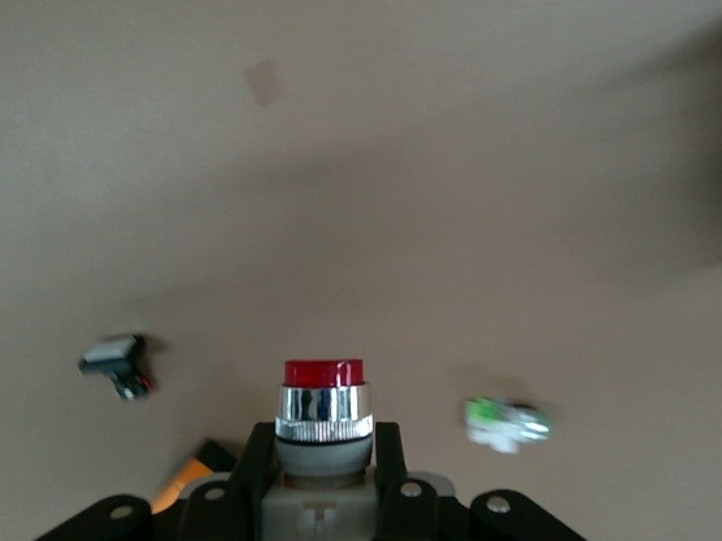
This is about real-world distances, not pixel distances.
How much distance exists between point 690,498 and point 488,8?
1.547 ft

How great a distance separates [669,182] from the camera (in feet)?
1.22

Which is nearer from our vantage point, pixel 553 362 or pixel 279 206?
pixel 279 206

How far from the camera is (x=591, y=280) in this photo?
40.6 centimetres

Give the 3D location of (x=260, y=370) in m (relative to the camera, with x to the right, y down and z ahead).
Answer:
(-0.094, 0.093, 0.469)

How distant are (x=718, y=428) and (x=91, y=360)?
559mm

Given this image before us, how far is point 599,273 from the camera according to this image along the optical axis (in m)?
0.40

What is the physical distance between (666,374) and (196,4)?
47.9 centimetres

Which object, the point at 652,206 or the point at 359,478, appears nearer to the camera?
the point at 359,478

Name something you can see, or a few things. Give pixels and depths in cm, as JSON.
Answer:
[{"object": "white cap", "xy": [117, 362], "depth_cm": 44.2}, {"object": "red button", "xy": [323, 392], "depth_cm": 14.1}]

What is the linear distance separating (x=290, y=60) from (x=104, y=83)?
150 mm

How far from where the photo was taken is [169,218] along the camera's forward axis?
422 millimetres

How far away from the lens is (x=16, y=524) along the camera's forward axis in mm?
580

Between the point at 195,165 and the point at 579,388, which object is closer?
the point at 195,165

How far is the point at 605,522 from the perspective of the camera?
1.620 ft

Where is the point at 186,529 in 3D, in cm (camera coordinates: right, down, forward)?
(-3.5, 5.2, 10.1)

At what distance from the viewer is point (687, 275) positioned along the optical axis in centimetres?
39.6

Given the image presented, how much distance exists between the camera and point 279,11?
355 mm
